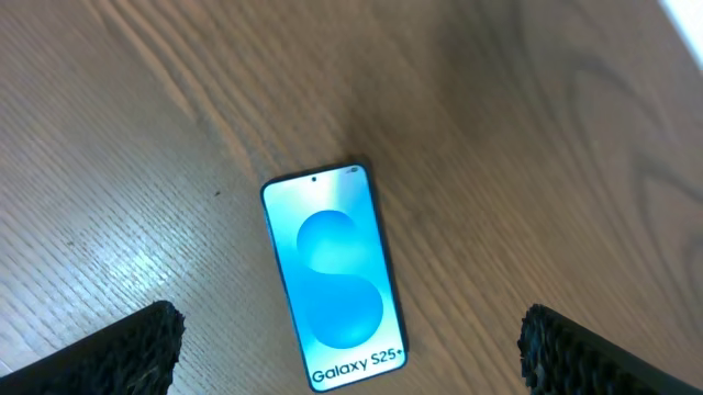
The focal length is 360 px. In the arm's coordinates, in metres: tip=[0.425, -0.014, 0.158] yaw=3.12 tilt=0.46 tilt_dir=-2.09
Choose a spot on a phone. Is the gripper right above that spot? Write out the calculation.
Phone: pixel (323, 218)
Spot straight below the gripper: (300, 234)
Offset right in the picture ≈ 0.016 m
Offset up in the picture ≈ 0.011 m
Picture right, in the arm's axes = (cos(yaw), sin(yaw)) = (cos(3.12), sin(3.12)) = (-1.000, 0.022)
Picture up, in the arm's axes = (-sin(yaw), cos(yaw)) = (-0.022, -1.000)
Move = offset right · picture right + offset up · picture up = 0.016 · (-1.000, 0.022) + 0.011 · (-0.022, -1.000) = (-0.016, -0.011) m
Goal = tip + move = (0.425, -0.014) + (-0.016, -0.011) = (0.409, -0.025) m
Distance to move = √((-0.016)² + (-0.011)²) = 0.019 m
Lined up (within 0.02 m)? 0.019 < 0.02, so yes
